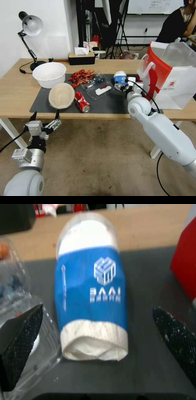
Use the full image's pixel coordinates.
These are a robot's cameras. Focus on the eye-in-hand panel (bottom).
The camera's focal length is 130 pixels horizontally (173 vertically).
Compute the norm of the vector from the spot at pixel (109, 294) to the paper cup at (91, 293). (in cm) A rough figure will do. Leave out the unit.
2
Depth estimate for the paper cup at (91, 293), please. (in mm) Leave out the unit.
154
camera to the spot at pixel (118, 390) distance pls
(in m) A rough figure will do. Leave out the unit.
0.14
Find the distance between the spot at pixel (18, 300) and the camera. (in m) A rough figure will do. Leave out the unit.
0.21
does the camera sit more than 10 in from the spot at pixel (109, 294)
no
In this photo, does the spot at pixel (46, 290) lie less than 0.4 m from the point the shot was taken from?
yes
